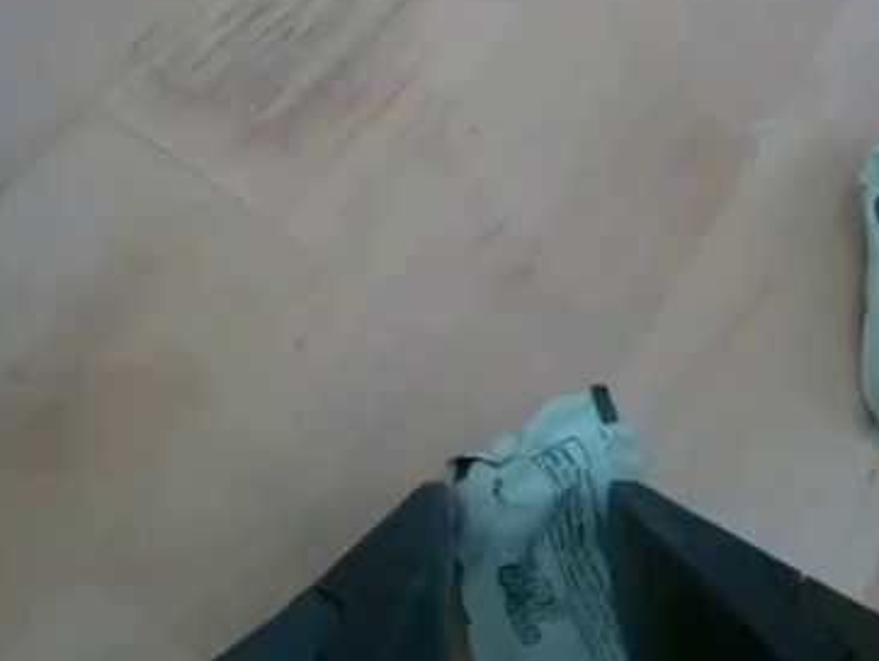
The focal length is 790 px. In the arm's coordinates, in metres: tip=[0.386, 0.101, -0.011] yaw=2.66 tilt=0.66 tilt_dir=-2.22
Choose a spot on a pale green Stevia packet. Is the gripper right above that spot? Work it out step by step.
Pale green Stevia packet: at (540, 562)
Spot straight below the gripper: (523, 507)
Gap right in the picture ~ -0.001 m
Gap up in the picture ~ -0.009 m
Picture right, in the arm's axes = (cos(yaw), sin(yaw)) = (cos(2.66), sin(2.66)) = (-0.886, 0.463)
Picture up, in the arm's axes = (-sin(yaw), cos(yaw)) = (-0.463, -0.886)
Move = gap right * picture right + gap up * picture up = -0.001 * (-0.886, 0.463) + (-0.009) * (-0.463, -0.886) = (0.005, 0.008) m
Target = tip + move = (0.386, 0.101) + (0.005, 0.008) = (0.391, 0.109) m
Distance to move = sqrt(0.005**2 + 0.008**2) = 0.009 m
Lined up (within 0.02 m)? 0.009 < 0.02, so yes
